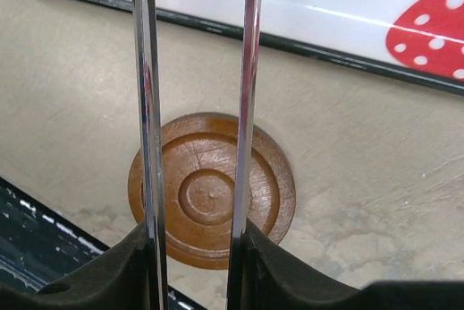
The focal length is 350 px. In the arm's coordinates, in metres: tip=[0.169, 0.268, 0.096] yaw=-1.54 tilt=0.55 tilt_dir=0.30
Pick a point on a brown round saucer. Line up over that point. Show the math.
Brown round saucer: at (199, 141)
Where the gripper would land: (217, 165)
Offset right in the picture ≈ -0.011 m
Offset up in the picture ≈ 0.015 m
Picture right, in the arm's axes = (cos(yaw), sin(yaw)) = (cos(-1.54), sin(-1.54)) = (0.031, -1.000)
Picture up, in the arm's axes = (-sin(yaw), cos(yaw)) = (1.000, 0.031)
Move = offset right × picture right + offset up × picture up = -0.011 × (0.031, -1.000) + 0.015 × (1.000, 0.031) = (0.015, 0.011) m
New position = tip + move = (0.169, 0.268) + (0.015, 0.011) = (0.184, 0.279) m
Length of the move = √(0.015² + 0.011²) = 0.019 m
Lined up before the move (within 0.02 m)? 0.019 < 0.02, so yes
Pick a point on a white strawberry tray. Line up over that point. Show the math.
White strawberry tray: at (406, 15)
Where the gripper would land: (217, 165)
Offset right in the picture ≈ 0.097 m
Offset up in the picture ≈ 0.084 m
Picture right, in the arm's axes = (cos(yaw), sin(yaw)) = (cos(-1.54), sin(-1.54)) = (0.031, -1.000)
Picture up, in the arm's axes = (-sin(yaw), cos(yaw)) = (1.000, 0.031)
Move = offset right × picture right + offset up × picture up = 0.097 × (0.031, -1.000) + 0.084 × (1.000, 0.031) = (0.087, -0.094) m
New position = tip + move = (0.169, 0.268) + (0.087, -0.094) = (0.256, 0.174) m
Length of the move = √(0.087² + (-0.094)²) = 0.128 m
Lined up before the move (within 0.02 m)? 0.128 ≥ 0.02, so no
